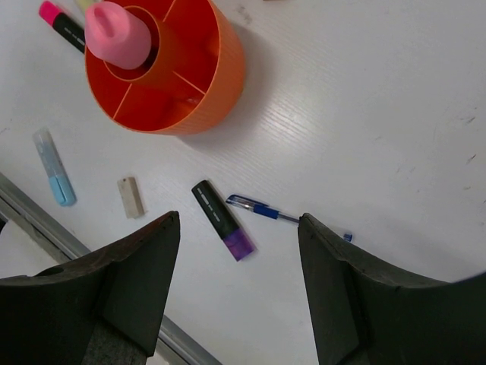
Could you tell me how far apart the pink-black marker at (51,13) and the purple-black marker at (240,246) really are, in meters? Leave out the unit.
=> 0.406
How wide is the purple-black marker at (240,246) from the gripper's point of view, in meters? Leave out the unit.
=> 0.026
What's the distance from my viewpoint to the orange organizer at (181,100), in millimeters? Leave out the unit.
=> 347
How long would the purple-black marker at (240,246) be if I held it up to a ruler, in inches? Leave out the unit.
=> 4.0
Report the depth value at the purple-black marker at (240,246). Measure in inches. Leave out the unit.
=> 13.8
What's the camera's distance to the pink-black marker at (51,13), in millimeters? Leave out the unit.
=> 404
